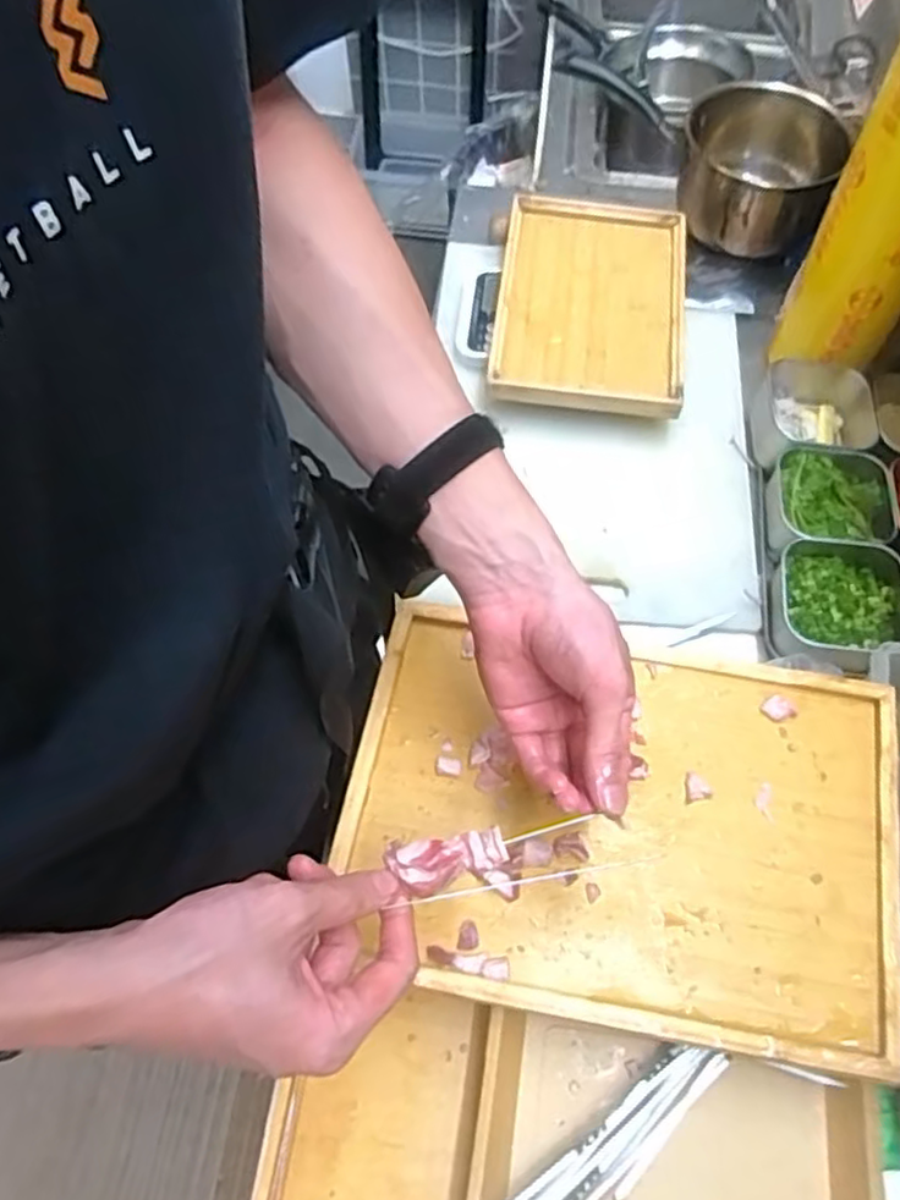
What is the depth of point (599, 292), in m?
0.808
